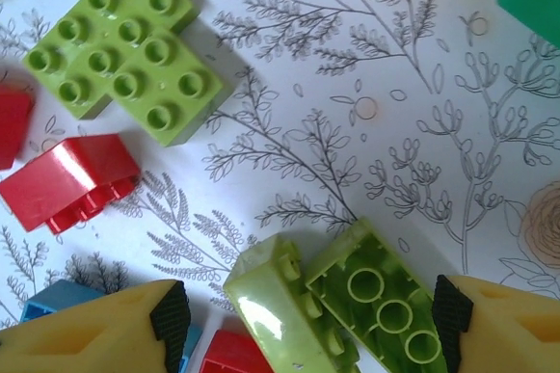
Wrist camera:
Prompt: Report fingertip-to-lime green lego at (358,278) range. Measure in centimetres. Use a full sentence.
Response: The lime green lego at (358,278) sits 5.4 cm from the gripper's fingertips.

